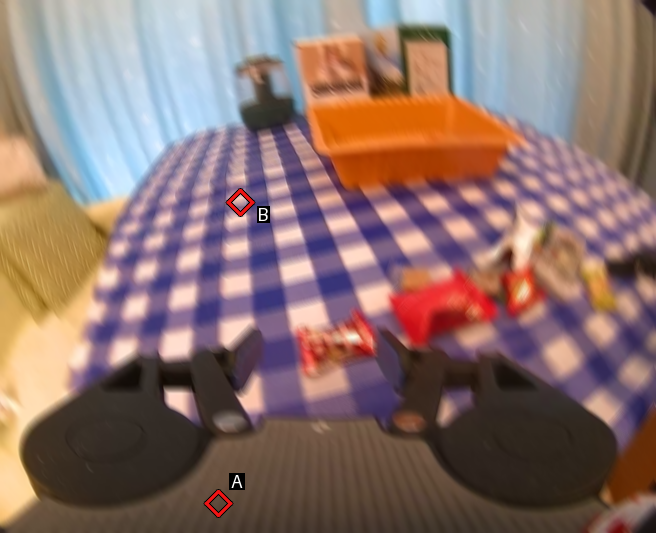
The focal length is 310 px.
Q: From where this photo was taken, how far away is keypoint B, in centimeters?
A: 38.2
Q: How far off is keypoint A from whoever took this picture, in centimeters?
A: 3.6
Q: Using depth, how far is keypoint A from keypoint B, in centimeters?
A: 37.4
